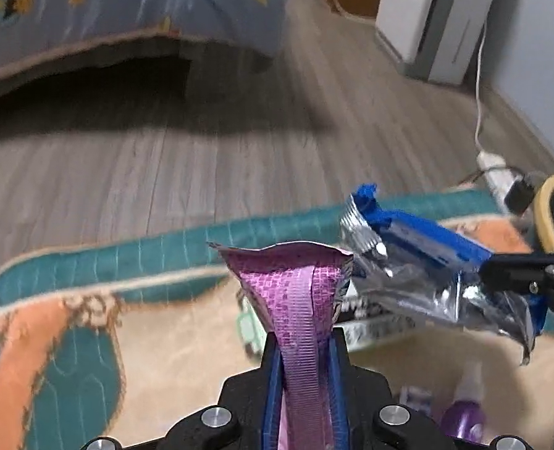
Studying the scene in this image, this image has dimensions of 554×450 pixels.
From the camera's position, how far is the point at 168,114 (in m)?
0.861

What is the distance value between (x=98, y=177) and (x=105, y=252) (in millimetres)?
479

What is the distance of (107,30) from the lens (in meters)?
0.686

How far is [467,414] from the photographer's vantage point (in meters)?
0.210

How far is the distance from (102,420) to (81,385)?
3.0 cm

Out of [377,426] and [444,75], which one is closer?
[377,426]

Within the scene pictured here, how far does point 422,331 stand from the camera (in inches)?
10.45

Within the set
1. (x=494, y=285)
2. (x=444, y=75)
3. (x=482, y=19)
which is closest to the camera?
(x=494, y=285)

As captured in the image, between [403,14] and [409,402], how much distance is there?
4.087 ft

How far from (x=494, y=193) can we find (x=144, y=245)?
758 millimetres

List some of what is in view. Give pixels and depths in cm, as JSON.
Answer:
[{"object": "packet", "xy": [417, 262], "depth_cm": 19.9}, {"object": "patterned rug", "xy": [60, 373], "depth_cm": 23.0}, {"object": "striped carton", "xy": [356, 318], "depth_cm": 26.3}, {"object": "purple wrapper", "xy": [301, 311], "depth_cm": 11.6}, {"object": "purple tube", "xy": [461, 410], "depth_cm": 21.3}]

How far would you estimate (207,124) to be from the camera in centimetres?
84.0

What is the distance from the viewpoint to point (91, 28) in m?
0.675

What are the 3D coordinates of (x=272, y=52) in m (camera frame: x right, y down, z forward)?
(-0.016, -0.376, 0.769)

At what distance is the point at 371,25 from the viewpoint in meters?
1.496

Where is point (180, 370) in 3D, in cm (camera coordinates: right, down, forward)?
(-7.0, 10.1, 24.8)

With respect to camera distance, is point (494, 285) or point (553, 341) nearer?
point (494, 285)

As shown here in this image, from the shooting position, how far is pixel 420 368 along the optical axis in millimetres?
258
